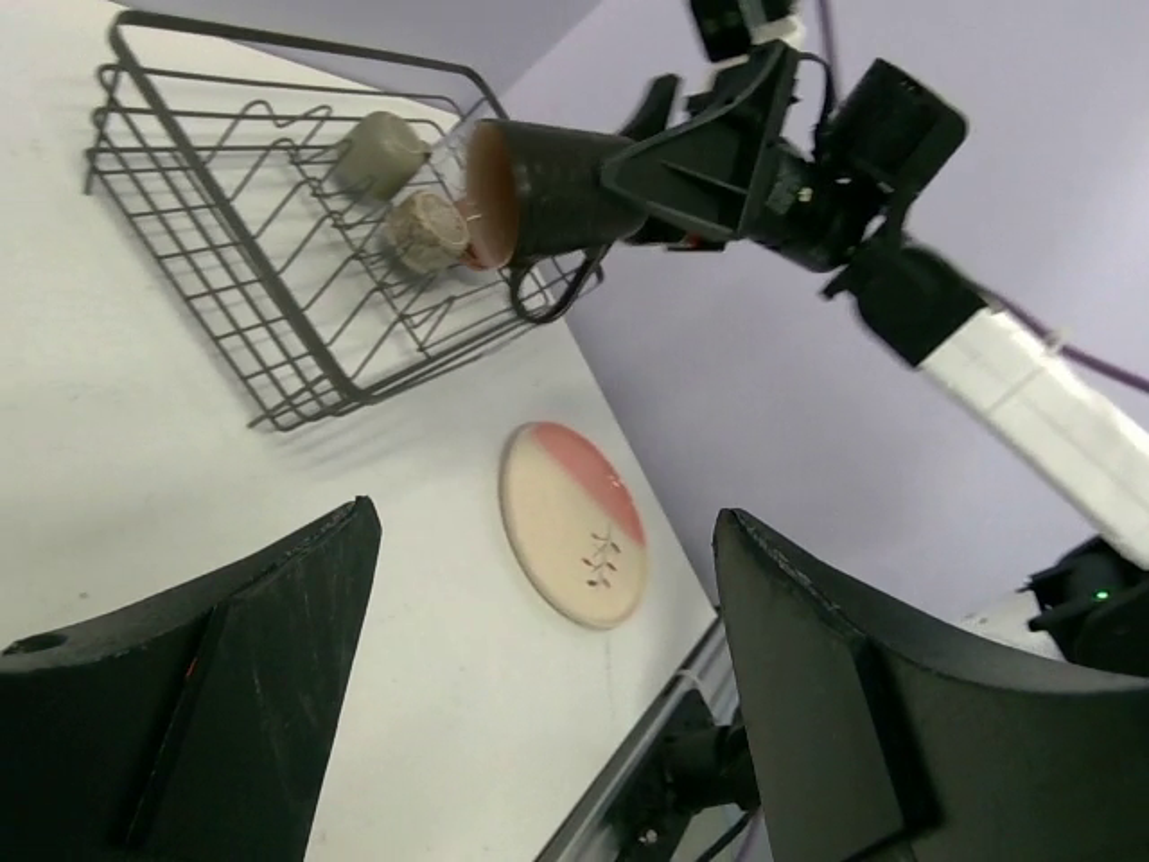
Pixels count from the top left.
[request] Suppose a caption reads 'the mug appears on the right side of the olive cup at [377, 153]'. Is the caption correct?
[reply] yes
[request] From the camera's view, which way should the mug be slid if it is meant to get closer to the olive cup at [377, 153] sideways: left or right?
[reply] left
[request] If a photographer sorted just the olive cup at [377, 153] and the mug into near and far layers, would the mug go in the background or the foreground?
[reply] the foreground
